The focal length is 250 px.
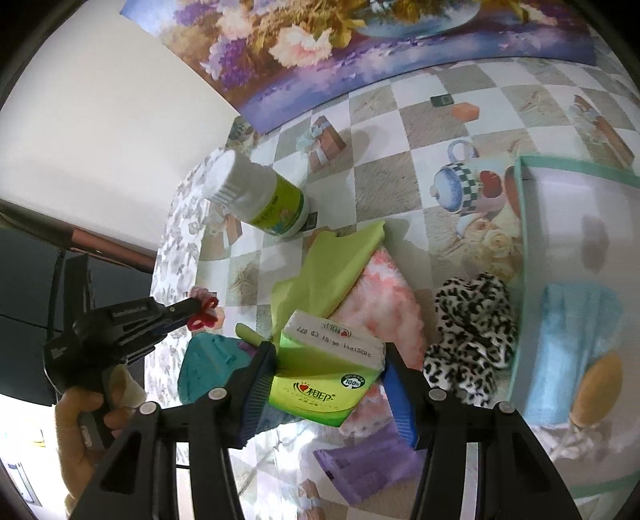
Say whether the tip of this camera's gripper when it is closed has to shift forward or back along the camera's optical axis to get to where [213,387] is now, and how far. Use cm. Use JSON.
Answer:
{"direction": "forward", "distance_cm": 2.1}

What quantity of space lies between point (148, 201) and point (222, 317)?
0.709 m

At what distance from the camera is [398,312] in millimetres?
159

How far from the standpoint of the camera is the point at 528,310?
12.1 cm

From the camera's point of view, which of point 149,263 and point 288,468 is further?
point 149,263

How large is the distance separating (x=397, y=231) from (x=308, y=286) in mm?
94

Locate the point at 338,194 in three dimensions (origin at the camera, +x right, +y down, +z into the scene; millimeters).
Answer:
(14, -89, 240)

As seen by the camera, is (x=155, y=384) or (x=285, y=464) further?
(x=155, y=384)

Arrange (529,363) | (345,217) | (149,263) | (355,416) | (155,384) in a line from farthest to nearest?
(149,263), (155,384), (345,217), (355,416), (529,363)

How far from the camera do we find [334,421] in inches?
4.78

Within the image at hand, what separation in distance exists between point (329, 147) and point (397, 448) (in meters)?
0.306

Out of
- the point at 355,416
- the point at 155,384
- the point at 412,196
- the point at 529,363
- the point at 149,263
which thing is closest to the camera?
the point at 529,363

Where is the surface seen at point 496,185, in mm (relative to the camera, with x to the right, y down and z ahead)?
(139, -78, 151)

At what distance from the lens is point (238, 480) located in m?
0.231

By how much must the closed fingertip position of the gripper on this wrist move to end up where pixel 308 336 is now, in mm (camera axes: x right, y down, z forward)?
(-8, -13, -26)

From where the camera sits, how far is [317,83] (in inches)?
10.30

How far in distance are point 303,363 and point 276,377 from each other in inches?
0.78

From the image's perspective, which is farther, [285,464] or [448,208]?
[285,464]

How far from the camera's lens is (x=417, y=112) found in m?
0.202

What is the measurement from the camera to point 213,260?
330 millimetres

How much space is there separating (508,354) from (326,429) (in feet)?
0.526

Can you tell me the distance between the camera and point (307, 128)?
0.296 m

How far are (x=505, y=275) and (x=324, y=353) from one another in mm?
139

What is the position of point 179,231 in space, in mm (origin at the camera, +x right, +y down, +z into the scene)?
(-322, -110, 470)

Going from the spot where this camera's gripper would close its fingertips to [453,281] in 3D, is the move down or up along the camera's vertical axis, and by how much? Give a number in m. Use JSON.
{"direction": "up", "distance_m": 0.036}

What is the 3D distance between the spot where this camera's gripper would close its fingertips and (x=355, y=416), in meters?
0.083

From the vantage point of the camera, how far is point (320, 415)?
0.119m
